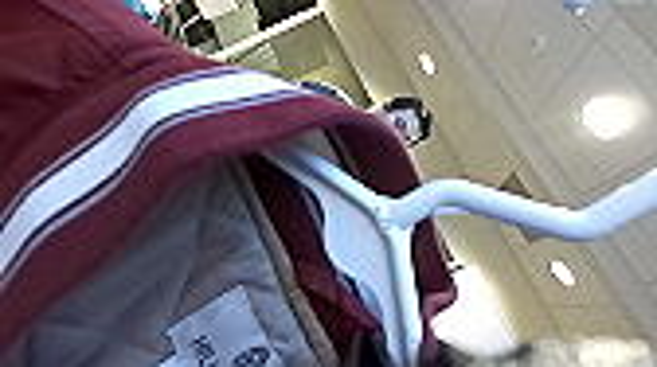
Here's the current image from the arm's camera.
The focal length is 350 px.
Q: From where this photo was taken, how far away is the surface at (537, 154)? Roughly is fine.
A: about 2.4 m
